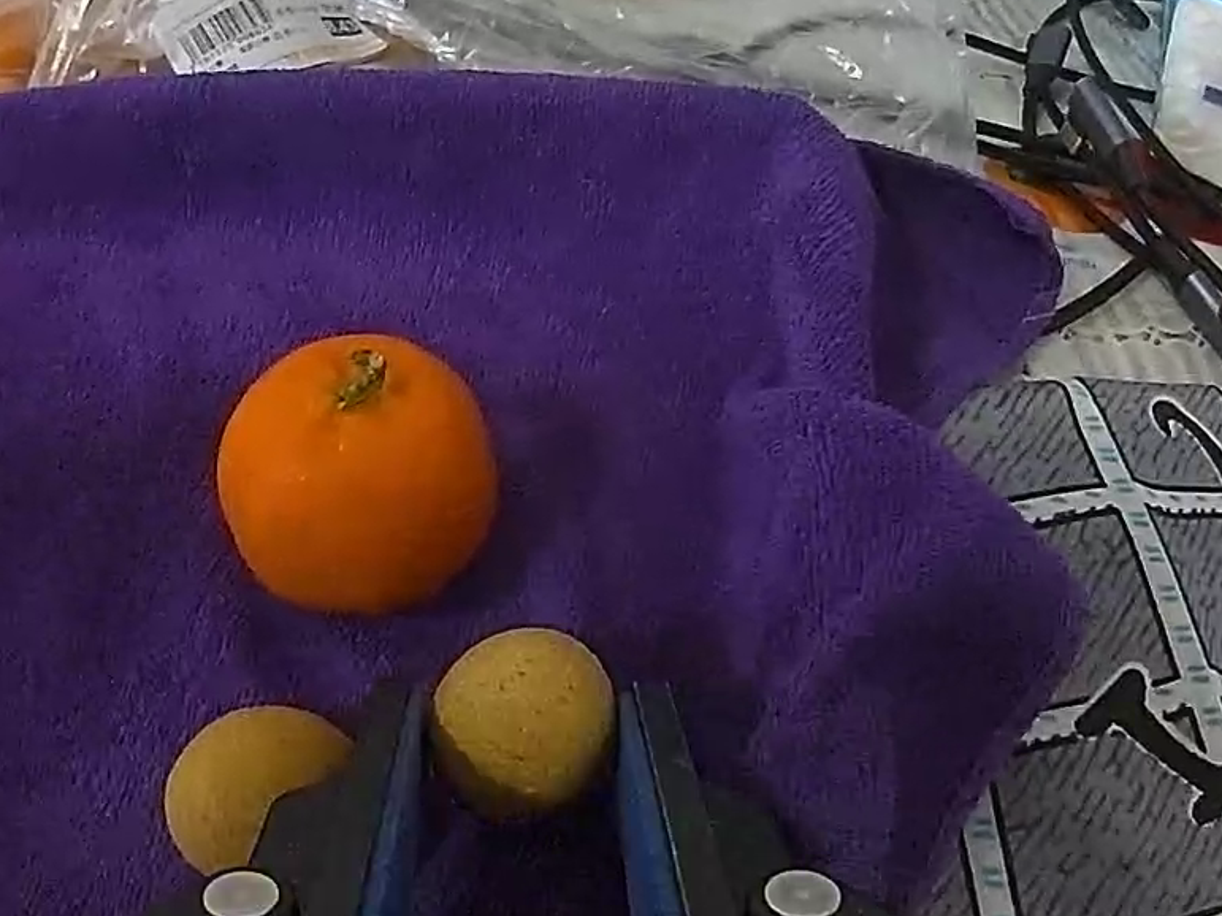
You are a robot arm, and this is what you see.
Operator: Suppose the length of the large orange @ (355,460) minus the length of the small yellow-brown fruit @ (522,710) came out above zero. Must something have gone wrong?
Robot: No
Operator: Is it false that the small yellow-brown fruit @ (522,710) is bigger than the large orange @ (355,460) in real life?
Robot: Yes
